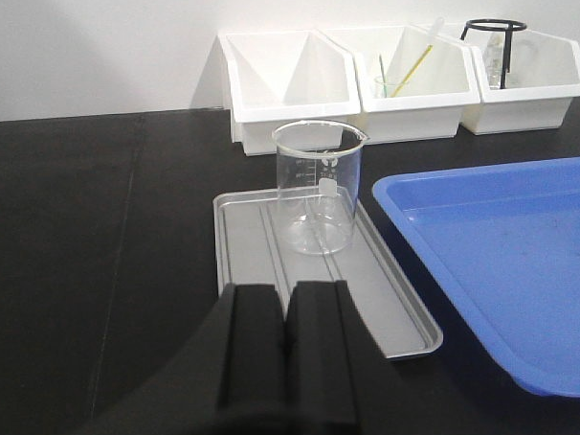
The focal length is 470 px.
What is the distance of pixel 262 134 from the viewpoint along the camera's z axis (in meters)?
0.575

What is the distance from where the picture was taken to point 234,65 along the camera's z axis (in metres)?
0.554

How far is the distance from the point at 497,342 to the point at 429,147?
372mm

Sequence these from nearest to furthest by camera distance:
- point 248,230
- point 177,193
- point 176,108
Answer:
point 248,230 → point 177,193 → point 176,108

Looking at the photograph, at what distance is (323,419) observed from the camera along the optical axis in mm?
73

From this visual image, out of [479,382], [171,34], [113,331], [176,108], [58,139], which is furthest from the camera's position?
[176,108]

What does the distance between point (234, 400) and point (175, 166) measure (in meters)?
0.517

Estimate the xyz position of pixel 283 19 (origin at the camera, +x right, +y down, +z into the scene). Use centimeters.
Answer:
(-1.0, -30.4, 71.4)

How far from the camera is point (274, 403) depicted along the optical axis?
3.11 inches

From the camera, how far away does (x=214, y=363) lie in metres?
0.083

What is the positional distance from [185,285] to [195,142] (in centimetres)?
29.9

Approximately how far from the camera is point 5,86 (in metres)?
0.681

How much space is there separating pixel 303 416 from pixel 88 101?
744mm

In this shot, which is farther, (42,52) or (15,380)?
(42,52)

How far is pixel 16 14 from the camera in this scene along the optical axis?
0.638 metres

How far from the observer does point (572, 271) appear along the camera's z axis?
39.0 centimetres

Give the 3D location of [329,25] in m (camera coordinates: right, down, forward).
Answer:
(0.062, -0.303, 0.733)

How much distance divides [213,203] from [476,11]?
59.0 cm

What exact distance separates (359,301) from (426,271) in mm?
70

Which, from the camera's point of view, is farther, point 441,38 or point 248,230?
point 441,38

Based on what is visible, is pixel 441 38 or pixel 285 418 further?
pixel 441 38

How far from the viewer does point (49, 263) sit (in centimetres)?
40.5

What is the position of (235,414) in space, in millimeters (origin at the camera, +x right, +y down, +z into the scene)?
(-8, 30, 75)
